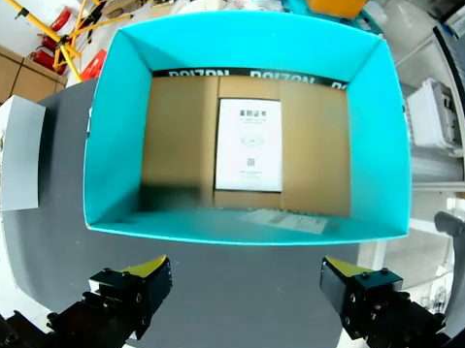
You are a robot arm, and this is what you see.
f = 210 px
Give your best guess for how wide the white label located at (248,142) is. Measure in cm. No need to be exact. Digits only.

11

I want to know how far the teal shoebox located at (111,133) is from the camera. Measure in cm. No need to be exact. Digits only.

23

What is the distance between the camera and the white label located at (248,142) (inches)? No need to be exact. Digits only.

14

